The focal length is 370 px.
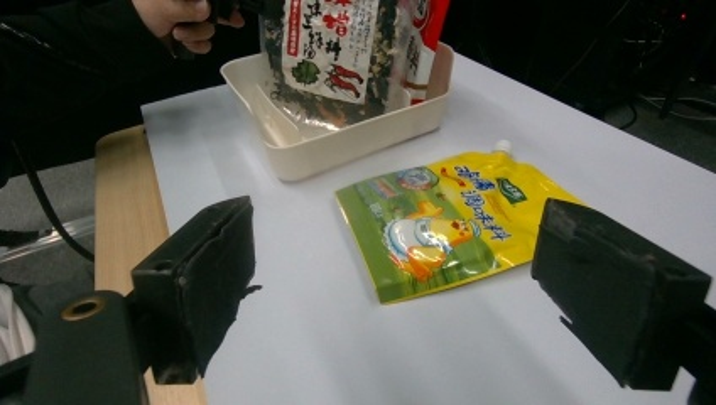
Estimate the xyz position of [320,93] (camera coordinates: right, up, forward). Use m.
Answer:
(-0.040, 0.117, 0.395)

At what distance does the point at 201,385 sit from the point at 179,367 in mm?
230

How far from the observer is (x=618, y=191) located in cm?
35.4

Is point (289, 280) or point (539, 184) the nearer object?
point (289, 280)

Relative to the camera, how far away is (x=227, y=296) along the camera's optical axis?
79 millimetres

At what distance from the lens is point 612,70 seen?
1.423 m

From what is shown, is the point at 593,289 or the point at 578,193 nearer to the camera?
the point at 593,289

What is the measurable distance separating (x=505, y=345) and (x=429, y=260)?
7.7 cm

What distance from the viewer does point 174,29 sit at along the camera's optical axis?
15.35 inches

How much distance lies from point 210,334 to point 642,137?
1.877 m

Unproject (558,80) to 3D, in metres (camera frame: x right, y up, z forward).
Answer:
(0.792, 0.481, 1.439)

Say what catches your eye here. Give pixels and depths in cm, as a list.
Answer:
- pouch (448,220): 30.8 cm
- tub (338,144): 37.7 cm

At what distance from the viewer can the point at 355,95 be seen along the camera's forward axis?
385mm

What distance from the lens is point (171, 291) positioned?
0.062m

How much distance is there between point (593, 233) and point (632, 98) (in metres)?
2.032

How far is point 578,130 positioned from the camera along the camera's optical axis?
1.422ft

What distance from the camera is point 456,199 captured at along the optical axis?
1.067ft

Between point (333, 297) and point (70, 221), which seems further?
point (70, 221)
